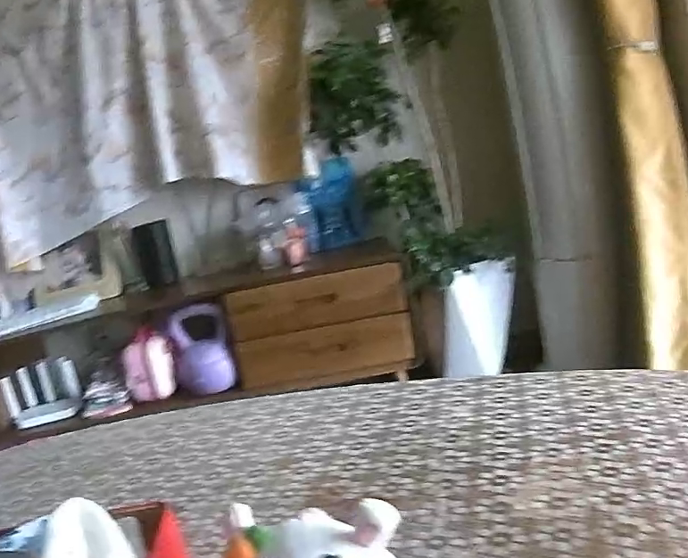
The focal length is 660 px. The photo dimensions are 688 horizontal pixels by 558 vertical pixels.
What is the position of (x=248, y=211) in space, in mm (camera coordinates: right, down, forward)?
(-298, -218, 2097)

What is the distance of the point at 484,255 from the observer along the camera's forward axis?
1863 millimetres

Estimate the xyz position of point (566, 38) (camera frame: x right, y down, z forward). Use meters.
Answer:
(0.587, -0.667, 1.643)

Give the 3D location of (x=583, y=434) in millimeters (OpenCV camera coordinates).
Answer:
(234, 143, 605)

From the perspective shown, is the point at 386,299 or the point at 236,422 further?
the point at 386,299

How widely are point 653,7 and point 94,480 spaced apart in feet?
5.333

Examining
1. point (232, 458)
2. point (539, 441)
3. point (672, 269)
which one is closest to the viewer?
point (539, 441)

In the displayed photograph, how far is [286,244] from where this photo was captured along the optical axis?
1967 millimetres

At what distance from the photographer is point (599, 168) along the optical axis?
1698 millimetres

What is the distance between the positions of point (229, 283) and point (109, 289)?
469mm

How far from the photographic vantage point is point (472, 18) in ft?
6.118

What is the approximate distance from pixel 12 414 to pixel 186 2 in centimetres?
143.6

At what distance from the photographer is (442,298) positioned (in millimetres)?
1859

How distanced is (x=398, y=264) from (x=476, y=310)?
10.23 inches

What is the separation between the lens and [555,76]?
1.673m

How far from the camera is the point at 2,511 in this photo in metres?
0.661

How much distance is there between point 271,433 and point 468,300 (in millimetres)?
1199

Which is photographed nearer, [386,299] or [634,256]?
[634,256]

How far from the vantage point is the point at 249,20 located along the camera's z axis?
1.955 meters

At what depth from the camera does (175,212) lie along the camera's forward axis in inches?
84.35

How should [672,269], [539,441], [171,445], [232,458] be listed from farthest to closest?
1. [672,269]
2. [171,445]
3. [232,458]
4. [539,441]

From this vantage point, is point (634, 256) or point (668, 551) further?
point (634, 256)

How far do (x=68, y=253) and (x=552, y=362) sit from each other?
1.598m
